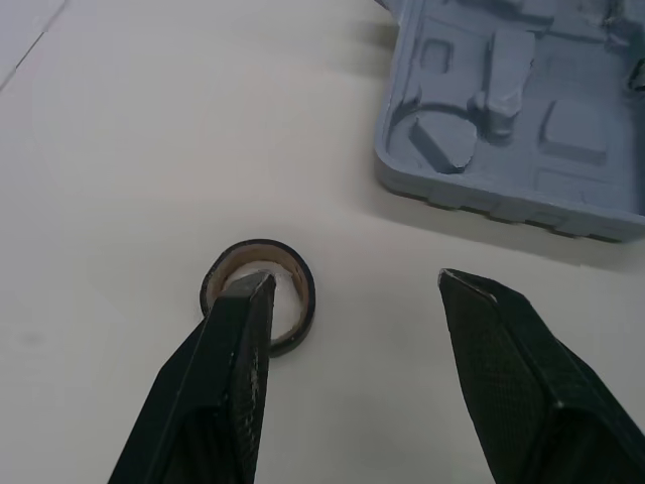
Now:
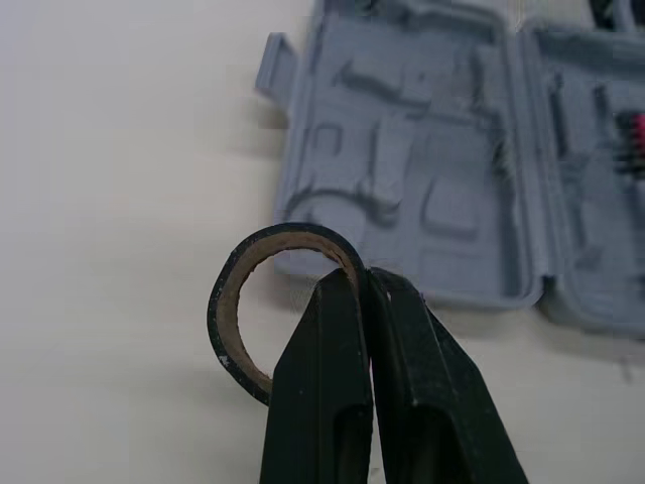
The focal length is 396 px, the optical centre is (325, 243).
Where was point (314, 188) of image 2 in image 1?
[421, 102]
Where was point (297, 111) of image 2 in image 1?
[409, 19]
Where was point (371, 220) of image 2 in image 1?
[482, 136]
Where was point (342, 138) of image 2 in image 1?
[452, 55]
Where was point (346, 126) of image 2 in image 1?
[457, 43]
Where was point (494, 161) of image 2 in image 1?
[631, 80]
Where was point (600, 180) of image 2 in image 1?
out of view
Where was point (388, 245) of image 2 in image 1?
[500, 162]
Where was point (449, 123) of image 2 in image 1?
[576, 43]
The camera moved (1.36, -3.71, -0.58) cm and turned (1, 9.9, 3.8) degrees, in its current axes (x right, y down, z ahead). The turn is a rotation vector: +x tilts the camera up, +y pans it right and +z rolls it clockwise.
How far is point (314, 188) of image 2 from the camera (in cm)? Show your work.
In image 1: (421, 102)
Lens distortion: small
Corrected for the turn = (421, 102) rotated by (-1, -9.9, -3.8) degrees = (342, 109)
Parallax in y = 109 - 188 = -79 px
Pixels from centre = 109 - 243 = -134 px
Depth = (focal length * move down - pixels from centre * move ahead) / parallax = (396 * (-3.71) - (-134) * (-0.58)) / (-79) = (-1469.16 - 77.72) / (-79) = -1546.88 / (-79) = 19.6 cm
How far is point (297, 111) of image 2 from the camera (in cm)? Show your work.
In image 1: (409, 19)
Lens distortion: small
Corrected for the turn = (409, 19) rotated by (-1, -9.9, -3.8) degrees = (325, 29)
Parallax in y = 29 - 111 = -82 px
Pixels from centre = 29 - 243 = -214 px
Depth = (focal length * move down - pixels from centre * move ahead) / parallax = (396 * (-3.71) - (-214) * (-0.58)) / (-82) = (-1469.16 - 124.12) / (-82) = -1593.28 / (-82) = 19.4 cm
